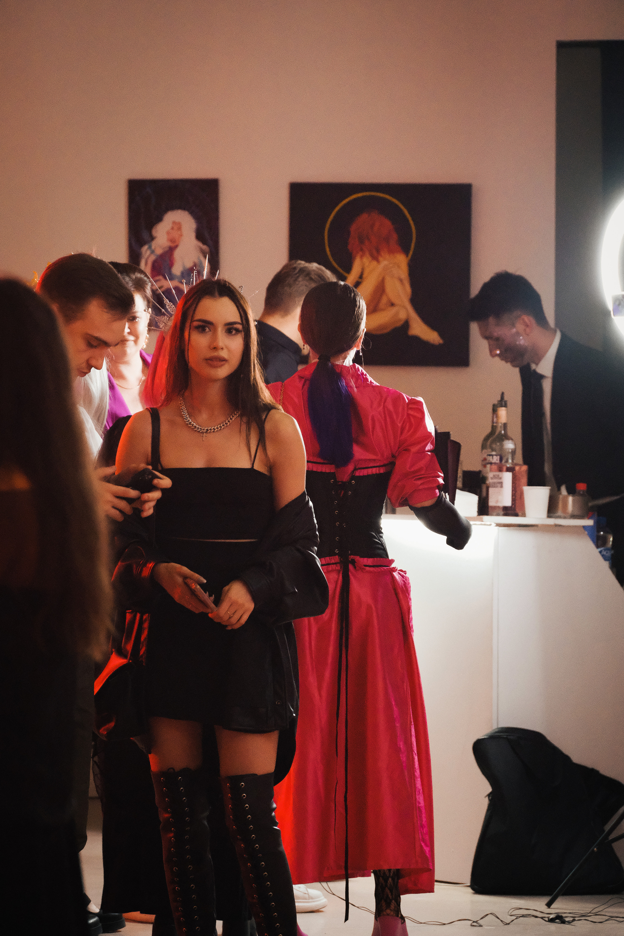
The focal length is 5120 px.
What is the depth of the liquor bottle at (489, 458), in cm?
1515.0
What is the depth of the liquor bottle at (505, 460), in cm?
1510.0
